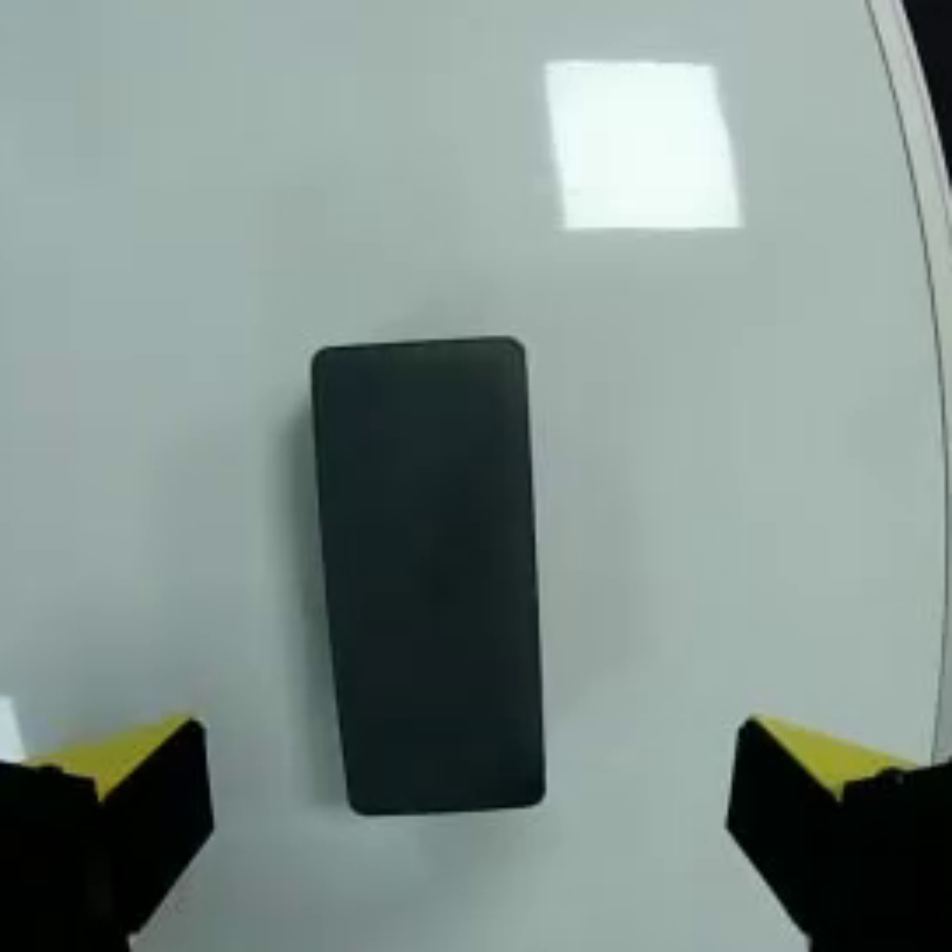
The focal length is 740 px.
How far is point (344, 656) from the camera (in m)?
0.157
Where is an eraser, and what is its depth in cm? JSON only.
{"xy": [432, 544], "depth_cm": 15.7}
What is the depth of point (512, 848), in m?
0.203
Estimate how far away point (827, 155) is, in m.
0.196
